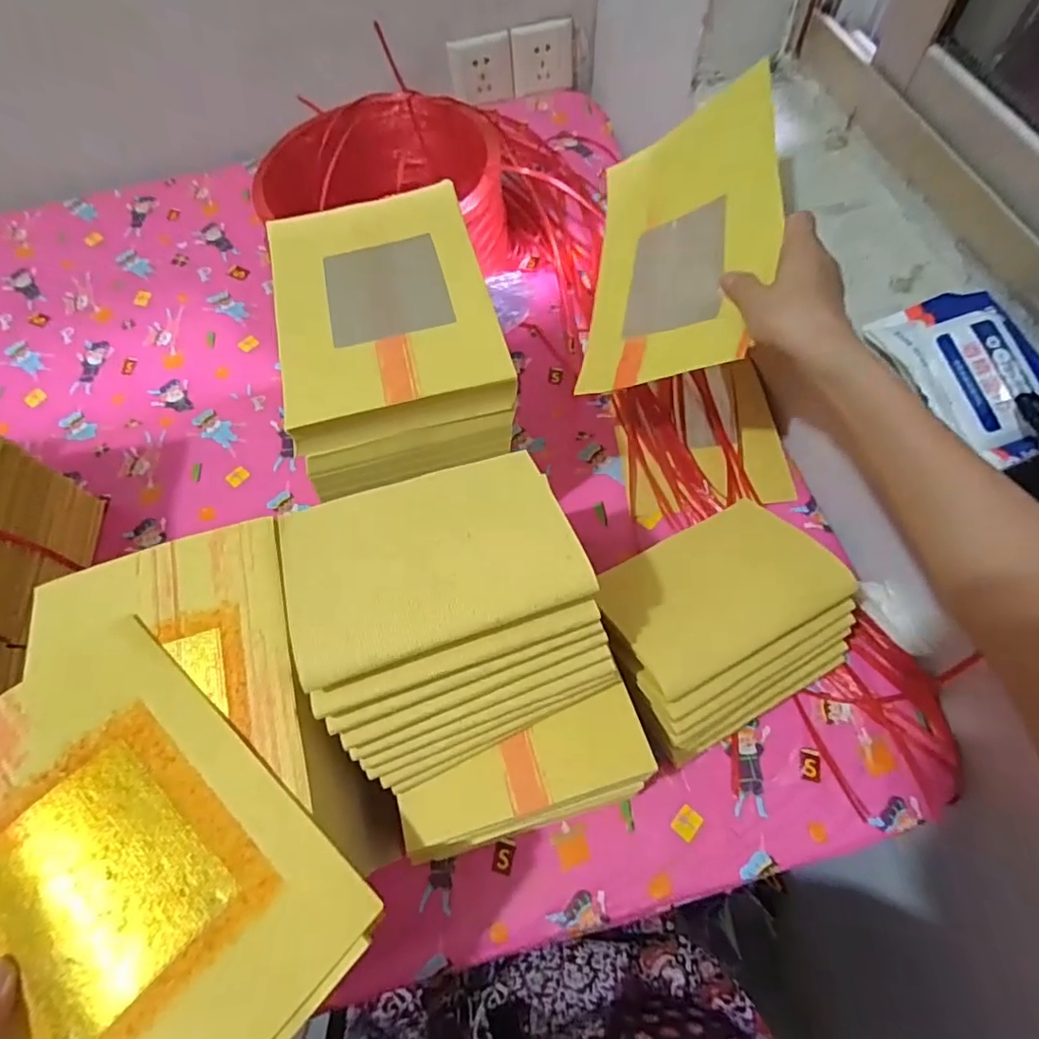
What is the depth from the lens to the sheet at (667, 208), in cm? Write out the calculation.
Edges: (761, 60), (715, 367)
Actual size parallel to the image plane ≈ 26.0 cm
Apparent size = sqrt((761 - 715)^2 + (367 - 60)^2) = 310 px
Focal length ≈ 570 px
Depth = focal length * actual size / apparent size = 570 * 26.0 / 310 = 47.8 cm
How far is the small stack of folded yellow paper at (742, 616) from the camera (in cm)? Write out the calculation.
Edges: (628, 690), (848, 567)
Actual size parallel to the image plane ≈ 19.5 cm
Apparent size = sqrt((848 - 628)^2 + (690 - 567)^2) = 252 px
Depth = focal length * actual size / apparent size = 570 * 19.5 / 252 = 44.1 cm
